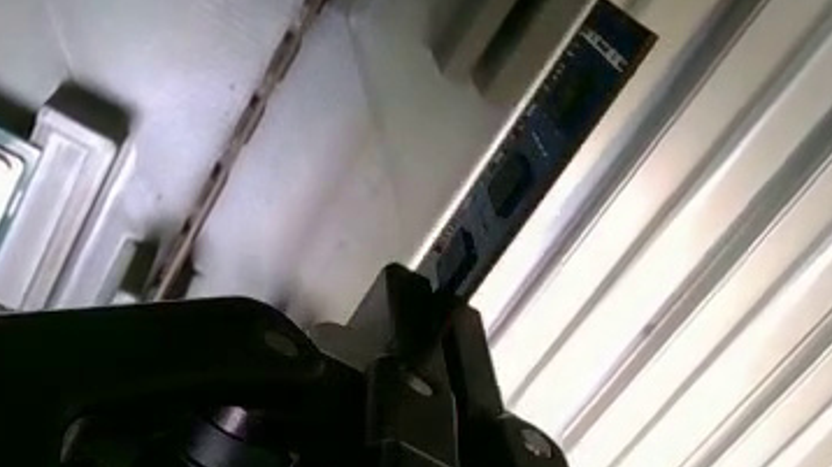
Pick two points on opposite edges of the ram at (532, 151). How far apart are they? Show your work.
True size ≈ 5.1 cm
Edges: (436, 287), (629, 17)
Size in the image = √((629 - 436)² + (287 - 17)²) = 332 px
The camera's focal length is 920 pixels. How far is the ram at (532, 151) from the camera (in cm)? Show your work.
Distance from the camera = focal length · true size / size in the image = 920 · 5.1 / 332 = 14.1 cm
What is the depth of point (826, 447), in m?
0.27
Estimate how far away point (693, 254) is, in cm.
23.3
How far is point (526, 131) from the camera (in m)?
0.14
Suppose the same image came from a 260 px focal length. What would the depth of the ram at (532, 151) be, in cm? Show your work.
Distance from the camera = focal length · true size / size in the image = 260 · 5.1 / 332 = 4.0 cm
